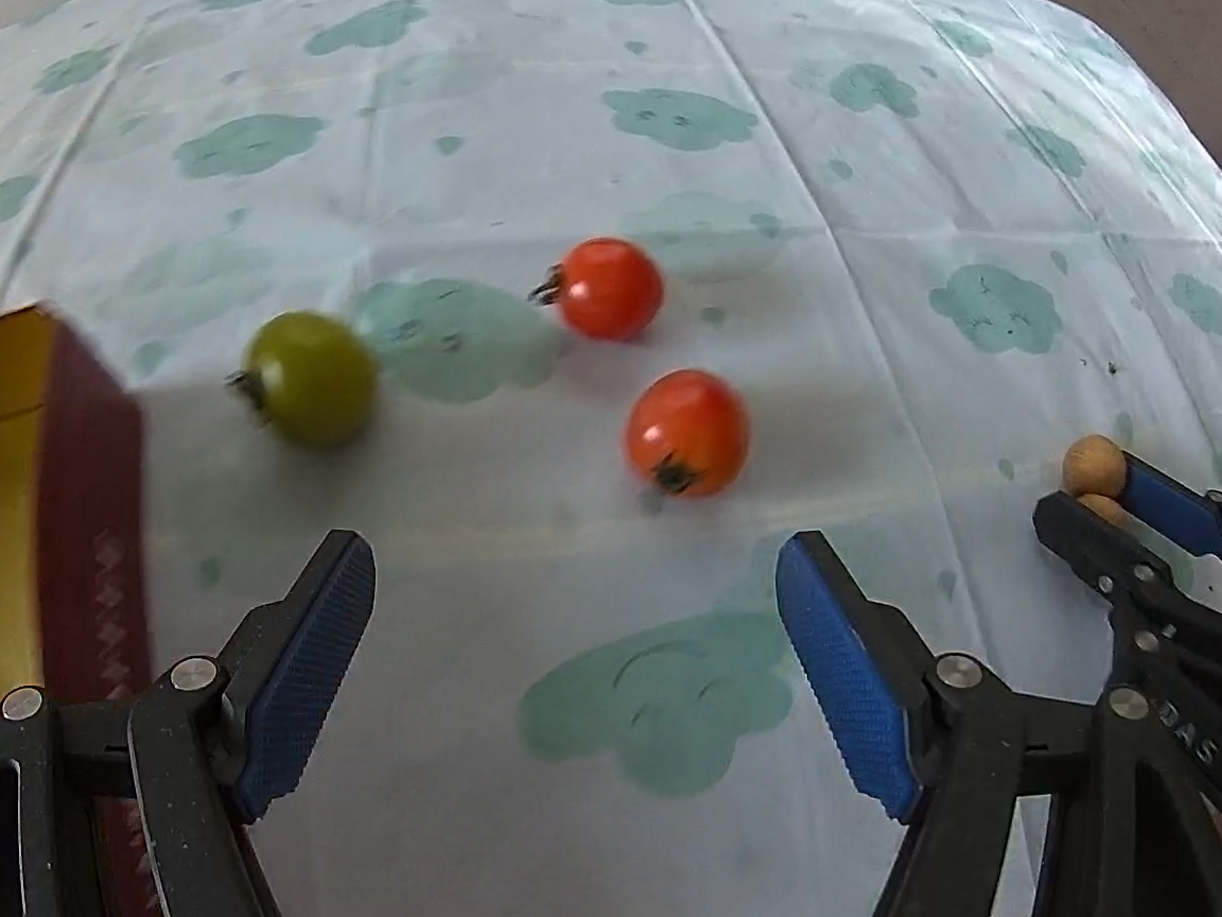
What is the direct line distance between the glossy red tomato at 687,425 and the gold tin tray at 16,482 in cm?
Straight line: 21.3 centimetres.
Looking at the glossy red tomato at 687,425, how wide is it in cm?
Just about 3.1 centimetres.
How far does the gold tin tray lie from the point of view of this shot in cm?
Estimated at 15.5 centimetres.
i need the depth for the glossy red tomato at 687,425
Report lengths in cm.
It's about 15.5 centimetres away.
